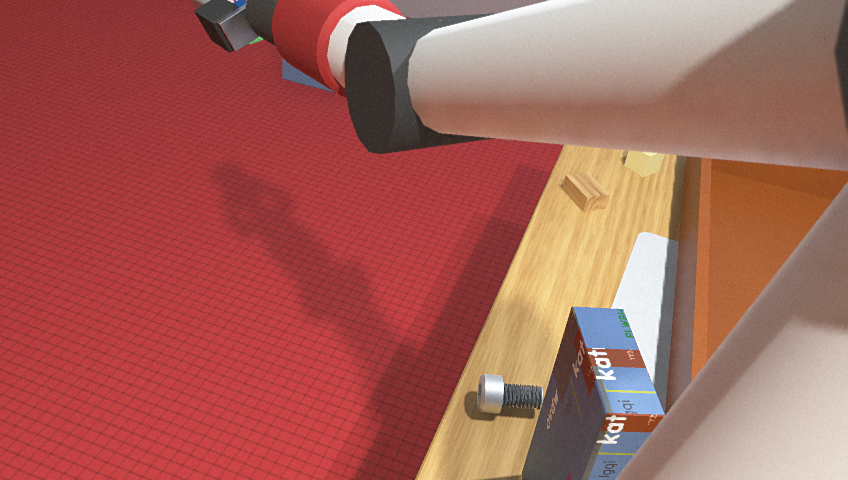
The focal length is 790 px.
The bolt at pixel (506, 394) is at a depth of 638 millimeters.
The block at pixel (644, 162) is at a depth of 987 millimeters.
The box at pixel (593, 401) is at a depth of 451 millimeters.
The surface at (594, 474) is at a depth of 461 millimeters.
The surface at (777, 357) is at a depth of 166 millimeters.
The surface at (247, 329) is at a depth of 1636 millimeters.
The distance of the surface at (825, 450) from the bolt at pixel (506, 394) is about 483 millimeters.
